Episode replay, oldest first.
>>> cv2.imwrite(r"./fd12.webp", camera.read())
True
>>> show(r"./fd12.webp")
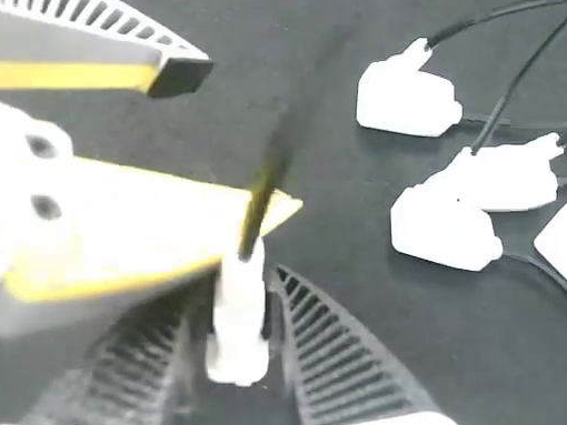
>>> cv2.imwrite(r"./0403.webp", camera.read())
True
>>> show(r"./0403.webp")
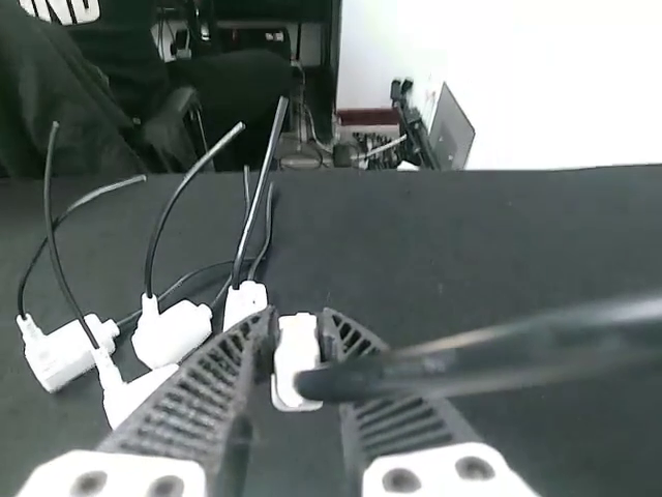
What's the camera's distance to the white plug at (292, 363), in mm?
115 mm

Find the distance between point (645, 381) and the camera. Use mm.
316 mm

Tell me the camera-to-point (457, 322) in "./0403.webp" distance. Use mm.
346 mm

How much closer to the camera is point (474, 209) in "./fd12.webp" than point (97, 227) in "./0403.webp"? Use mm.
150 mm

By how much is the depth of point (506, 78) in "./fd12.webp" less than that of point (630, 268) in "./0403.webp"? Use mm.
82 mm

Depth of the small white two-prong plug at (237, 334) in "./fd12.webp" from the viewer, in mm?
115 mm

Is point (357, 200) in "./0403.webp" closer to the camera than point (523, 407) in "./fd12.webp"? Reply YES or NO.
NO

